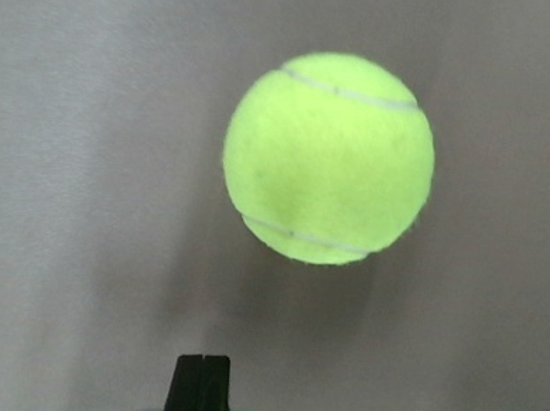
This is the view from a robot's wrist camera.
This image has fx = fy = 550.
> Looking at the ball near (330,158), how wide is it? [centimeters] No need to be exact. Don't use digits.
Six centimetres.
